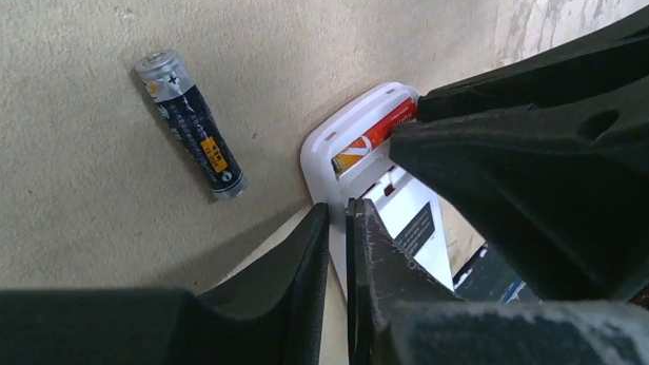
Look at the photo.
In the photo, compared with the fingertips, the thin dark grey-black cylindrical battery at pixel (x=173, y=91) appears higher.
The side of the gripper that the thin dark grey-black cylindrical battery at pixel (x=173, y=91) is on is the left.
